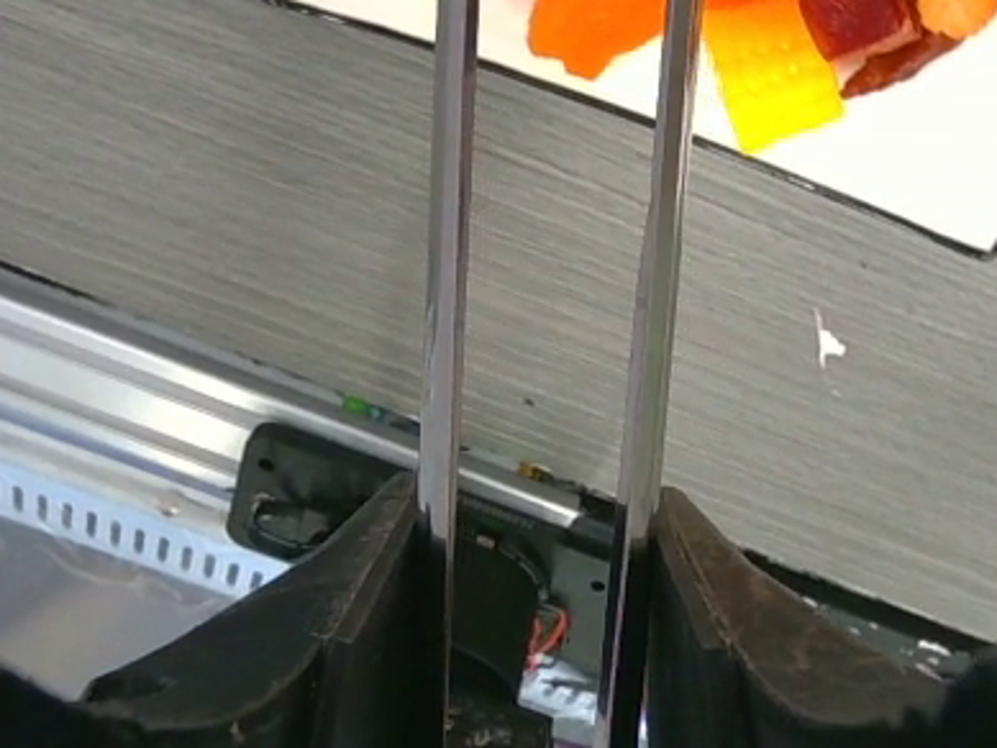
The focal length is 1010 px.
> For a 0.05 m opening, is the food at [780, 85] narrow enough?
yes
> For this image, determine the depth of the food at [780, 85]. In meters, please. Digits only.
0.235
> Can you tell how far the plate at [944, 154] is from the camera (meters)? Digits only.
0.262
